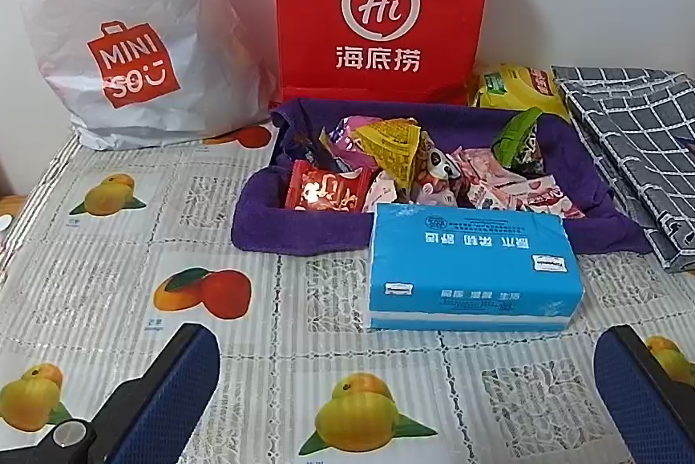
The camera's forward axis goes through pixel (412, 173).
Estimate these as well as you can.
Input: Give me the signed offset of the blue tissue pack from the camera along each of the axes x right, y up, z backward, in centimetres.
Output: (2.6, -5.2, -33.9)
